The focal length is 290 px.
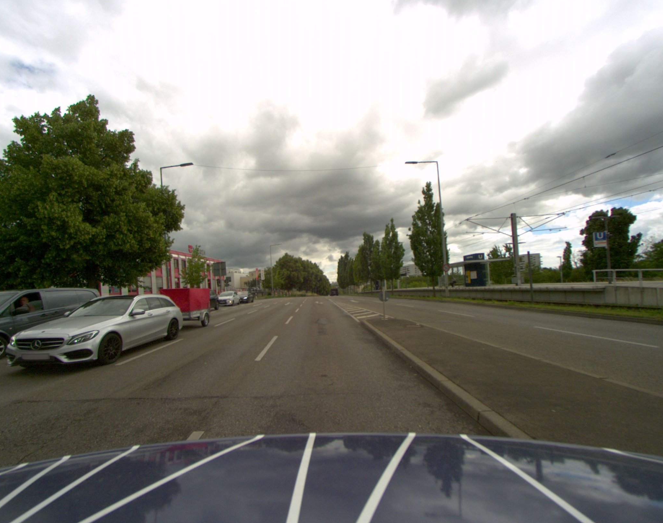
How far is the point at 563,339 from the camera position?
8.19m

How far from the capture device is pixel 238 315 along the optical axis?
17.8 meters

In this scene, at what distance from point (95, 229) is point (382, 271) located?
30.7 meters

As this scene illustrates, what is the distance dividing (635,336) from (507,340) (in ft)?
10.7

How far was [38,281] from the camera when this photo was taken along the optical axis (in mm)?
12435

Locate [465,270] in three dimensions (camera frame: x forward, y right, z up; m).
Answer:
(34.52, 15.12, -1.11)

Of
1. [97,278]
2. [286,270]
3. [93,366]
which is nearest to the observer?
[93,366]

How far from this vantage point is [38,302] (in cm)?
812

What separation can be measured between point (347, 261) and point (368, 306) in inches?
2173

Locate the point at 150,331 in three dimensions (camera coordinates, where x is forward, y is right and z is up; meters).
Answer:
(7.41, -4.85, -1.86)

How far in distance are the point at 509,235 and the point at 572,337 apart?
2117 centimetres

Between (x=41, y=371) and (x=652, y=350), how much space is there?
1312 centimetres

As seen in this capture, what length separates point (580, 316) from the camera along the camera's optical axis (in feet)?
38.1

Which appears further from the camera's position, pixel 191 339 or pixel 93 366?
pixel 191 339

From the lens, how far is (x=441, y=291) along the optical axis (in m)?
36.9

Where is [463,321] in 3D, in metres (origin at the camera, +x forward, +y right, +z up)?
(12.07, 5.26, -2.45)

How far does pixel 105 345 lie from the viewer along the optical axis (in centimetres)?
574

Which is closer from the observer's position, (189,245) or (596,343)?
(596,343)

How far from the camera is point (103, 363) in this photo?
5664mm

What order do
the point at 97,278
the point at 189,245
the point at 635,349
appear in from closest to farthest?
the point at 635,349 → the point at 97,278 → the point at 189,245

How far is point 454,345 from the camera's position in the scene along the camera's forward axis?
697 cm

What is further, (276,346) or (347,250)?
(347,250)

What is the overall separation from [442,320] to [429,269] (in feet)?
46.9
